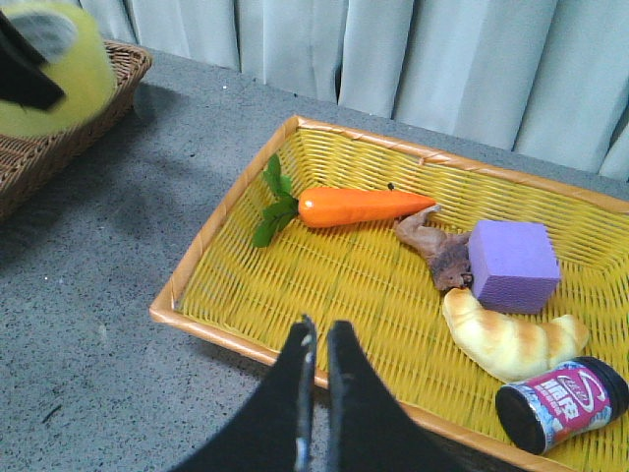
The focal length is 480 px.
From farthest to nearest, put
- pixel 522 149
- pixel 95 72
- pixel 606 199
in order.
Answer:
pixel 522 149
pixel 606 199
pixel 95 72

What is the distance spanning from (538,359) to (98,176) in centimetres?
47.0

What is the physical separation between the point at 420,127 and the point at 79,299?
1.502 ft

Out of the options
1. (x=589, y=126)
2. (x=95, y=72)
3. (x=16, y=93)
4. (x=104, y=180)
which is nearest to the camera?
(x=16, y=93)

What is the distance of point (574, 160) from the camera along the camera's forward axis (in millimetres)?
601

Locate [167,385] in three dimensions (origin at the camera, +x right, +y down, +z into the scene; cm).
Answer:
(-11.8, 12.5, 37.8)

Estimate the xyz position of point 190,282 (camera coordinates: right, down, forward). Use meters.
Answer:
(-0.100, 0.044, 0.376)

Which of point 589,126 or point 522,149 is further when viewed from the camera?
point 522,149

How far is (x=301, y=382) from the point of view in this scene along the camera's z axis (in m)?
0.085

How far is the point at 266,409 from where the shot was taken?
77 mm

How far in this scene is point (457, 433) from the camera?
29.1 centimetres

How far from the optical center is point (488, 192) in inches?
19.08

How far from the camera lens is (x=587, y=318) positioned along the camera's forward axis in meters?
0.436

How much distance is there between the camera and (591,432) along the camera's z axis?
35.7 cm

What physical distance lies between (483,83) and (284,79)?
26.3 cm

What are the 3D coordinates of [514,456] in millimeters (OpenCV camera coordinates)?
(115, 135, 283)

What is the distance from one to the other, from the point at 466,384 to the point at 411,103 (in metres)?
0.390

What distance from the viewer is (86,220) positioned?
1.609 ft

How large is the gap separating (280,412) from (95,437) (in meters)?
0.336

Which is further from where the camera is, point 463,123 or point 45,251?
point 463,123

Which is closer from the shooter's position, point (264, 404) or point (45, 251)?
point (264, 404)

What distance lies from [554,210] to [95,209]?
46.1 cm

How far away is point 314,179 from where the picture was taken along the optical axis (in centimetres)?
53.6
